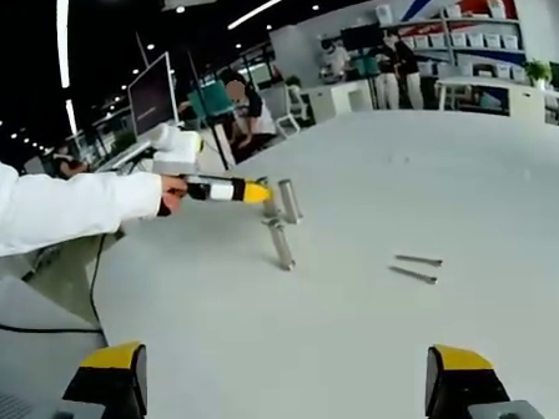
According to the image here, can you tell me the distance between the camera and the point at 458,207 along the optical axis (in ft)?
1.019

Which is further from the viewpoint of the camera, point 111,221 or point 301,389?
point 111,221

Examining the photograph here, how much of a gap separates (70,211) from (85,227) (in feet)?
0.097

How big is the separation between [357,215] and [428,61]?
17.152 ft

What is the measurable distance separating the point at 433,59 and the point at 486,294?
17.540ft

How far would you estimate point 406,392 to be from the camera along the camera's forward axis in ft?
0.459

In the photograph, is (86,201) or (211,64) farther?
(211,64)

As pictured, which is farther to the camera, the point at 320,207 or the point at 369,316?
the point at 320,207

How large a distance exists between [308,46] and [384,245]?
228.39 inches

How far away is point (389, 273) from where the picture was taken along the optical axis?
0.824 ft

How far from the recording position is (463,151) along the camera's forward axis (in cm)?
46.9

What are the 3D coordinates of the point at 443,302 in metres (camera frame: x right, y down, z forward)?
(0.149, 0.080, 0.197)

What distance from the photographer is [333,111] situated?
326.8cm

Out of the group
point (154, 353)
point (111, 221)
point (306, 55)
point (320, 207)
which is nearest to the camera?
point (154, 353)

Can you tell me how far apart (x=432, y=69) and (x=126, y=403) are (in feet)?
18.068

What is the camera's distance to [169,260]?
39.8 cm

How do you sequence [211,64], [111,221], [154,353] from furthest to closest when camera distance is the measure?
1. [211,64]
2. [111,221]
3. [154,353]

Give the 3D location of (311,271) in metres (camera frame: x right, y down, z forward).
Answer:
(0.036, 0.068, 0.289)

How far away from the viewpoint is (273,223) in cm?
27.6

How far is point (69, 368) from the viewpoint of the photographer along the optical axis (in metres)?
0.188

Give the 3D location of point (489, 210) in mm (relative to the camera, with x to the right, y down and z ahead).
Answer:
(291, -7, 284)

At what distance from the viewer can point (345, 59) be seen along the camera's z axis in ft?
12.947

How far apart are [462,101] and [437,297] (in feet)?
15.602
